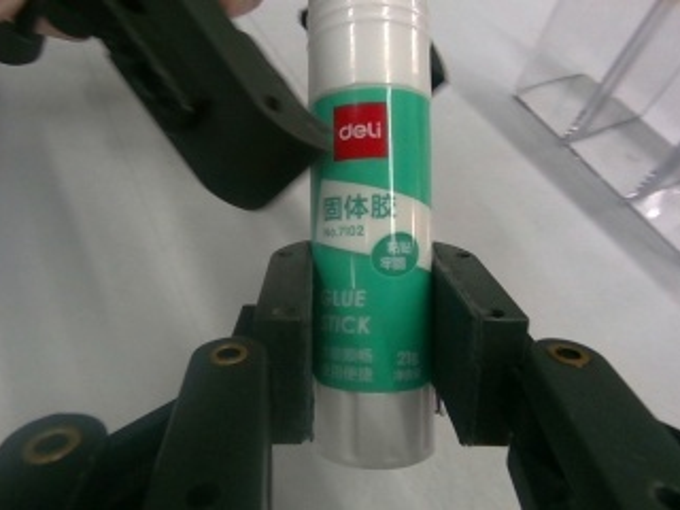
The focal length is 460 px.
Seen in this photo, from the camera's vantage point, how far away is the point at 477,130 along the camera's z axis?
0.23 meters

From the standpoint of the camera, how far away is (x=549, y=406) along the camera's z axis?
0.06 metres

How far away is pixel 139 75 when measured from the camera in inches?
3.17

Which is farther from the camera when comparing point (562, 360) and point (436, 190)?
point (436, 190)

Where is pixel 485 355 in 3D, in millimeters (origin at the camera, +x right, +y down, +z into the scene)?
(22, 16, 71)

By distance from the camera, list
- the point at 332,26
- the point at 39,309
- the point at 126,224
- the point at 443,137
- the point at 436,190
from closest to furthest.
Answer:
the point at 332,26 → the point at 39,309 → the point at 126,224 → the point at 436,190 → the point at 443,137

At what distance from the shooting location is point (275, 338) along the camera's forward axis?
0.07 metres

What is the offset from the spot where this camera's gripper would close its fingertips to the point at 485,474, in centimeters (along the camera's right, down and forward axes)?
(3.9, 6.1, 3.0)

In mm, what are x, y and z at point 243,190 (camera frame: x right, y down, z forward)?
(-18, -12, 85)

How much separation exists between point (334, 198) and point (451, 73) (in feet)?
0.67

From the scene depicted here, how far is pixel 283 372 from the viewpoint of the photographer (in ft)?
0.23

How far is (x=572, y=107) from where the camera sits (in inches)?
9.54

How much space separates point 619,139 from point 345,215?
0.701 ft

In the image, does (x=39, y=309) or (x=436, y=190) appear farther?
(x=436, y=190)

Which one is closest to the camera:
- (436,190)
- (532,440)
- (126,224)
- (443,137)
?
(532,440)

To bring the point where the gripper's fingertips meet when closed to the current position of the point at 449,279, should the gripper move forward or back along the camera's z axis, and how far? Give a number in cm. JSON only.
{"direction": "back", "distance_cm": 2.8}

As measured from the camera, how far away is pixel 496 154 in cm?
22.3

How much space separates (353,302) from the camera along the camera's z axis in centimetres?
8.4

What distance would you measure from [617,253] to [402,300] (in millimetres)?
154

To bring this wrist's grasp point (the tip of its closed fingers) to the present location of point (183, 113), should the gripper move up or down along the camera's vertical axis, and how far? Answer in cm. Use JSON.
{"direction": "up", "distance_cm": 3.1}

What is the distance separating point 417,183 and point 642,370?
0.14 metres

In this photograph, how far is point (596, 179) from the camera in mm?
221

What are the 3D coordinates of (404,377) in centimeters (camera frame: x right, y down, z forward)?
(1.2, 2.2, 8.3)

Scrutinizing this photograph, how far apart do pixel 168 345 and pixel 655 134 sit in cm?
25.5

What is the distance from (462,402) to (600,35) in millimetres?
223

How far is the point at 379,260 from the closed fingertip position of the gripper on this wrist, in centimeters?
2.9

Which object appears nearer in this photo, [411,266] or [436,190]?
[411,266]
